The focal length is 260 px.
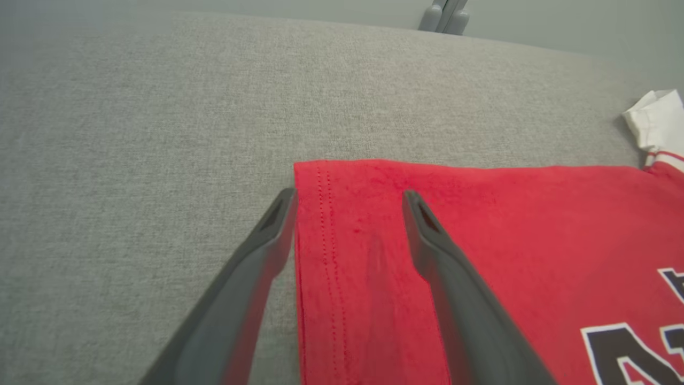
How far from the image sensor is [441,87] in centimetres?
21.1

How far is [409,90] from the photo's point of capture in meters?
0.203

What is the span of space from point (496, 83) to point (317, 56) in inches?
6.20

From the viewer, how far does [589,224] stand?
164mm

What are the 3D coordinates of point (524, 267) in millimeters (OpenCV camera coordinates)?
(100, 47, 140)

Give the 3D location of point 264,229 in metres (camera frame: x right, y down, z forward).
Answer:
(-0.024, 0.015, 0.081)

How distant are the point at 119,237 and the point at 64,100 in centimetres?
11.2

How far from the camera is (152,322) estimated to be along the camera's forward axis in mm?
109

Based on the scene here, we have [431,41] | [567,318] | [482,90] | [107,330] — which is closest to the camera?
[107,330]

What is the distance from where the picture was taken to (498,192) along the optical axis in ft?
0.545

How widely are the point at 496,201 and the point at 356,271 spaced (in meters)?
0.101

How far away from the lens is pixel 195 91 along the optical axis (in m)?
0.173

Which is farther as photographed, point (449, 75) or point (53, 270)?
point (449, 75)

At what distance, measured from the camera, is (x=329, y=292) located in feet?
0.394

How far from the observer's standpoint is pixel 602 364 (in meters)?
0.122

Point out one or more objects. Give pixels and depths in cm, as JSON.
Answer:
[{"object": "hem", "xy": [320, 224], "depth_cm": 13.8}]

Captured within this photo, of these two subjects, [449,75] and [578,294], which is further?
[449,75]

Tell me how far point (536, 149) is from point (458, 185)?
0.080 m
